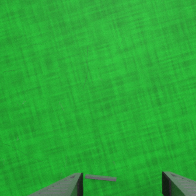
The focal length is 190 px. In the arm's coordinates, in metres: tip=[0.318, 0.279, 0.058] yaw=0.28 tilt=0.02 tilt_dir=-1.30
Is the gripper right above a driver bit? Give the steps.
Driver bit: pixel (100, 177)
Going straight down, the gripper lands at: (118, 154)
Error right in the image ≈ -0.019 m
Error up in the image ≈ -0.023 m
Image right, in the arm's axes = (cos(yaw), sin(yaw)) = (cos(0.28), sin(0.28)) = (0.961, 0.276)
Image up, in the arm's axes = (-sin(yaw), cos(yaw)) = (-0.276, 0.961)
Move = error right × image right + error up × image up = -0.019 × (0.961, 0.276) + (-0.023) × (-0.276, 0.961) = (-0.012, -0.027) m
Target = tip + move = (0.318, 0.279) + (-0.012, -0.027) = (0.306, 0.252) m
Length of the move = √((-0.012)² + (-0.027)²) = 0.030 m
Lined up (within 0.02 m)? 0.030 ≥ 0.02, so no
